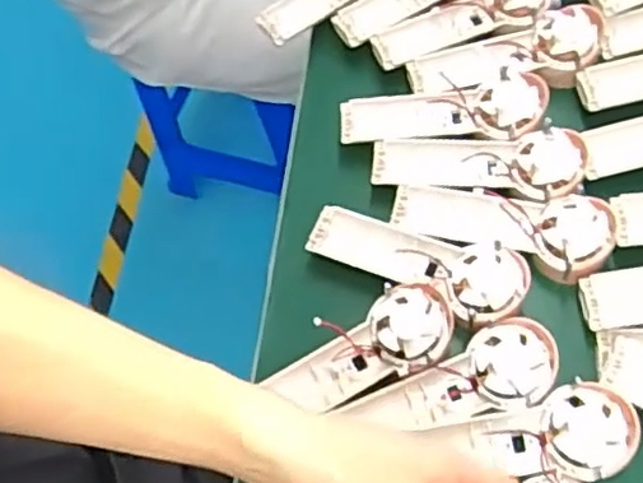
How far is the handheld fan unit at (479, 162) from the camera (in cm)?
62.4
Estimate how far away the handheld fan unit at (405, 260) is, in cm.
58.6
